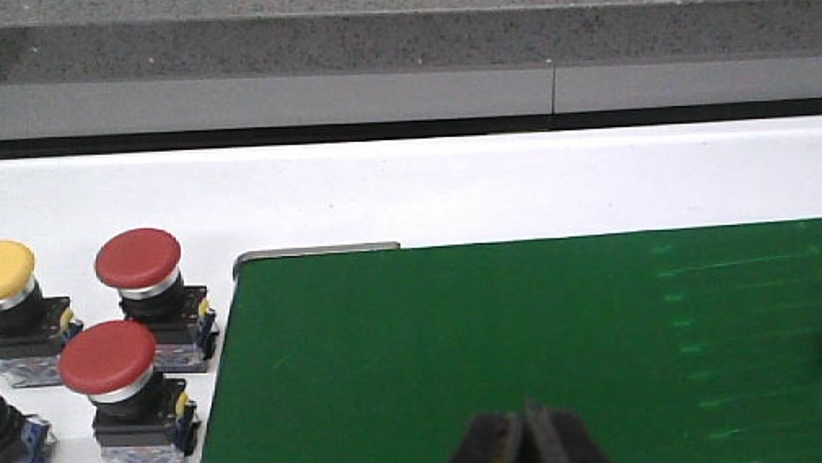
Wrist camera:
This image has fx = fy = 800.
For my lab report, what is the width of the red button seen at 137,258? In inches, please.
1.5 inches wide.
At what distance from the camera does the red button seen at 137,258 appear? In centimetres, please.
It's roughly 37.4 centimetres from the lens.
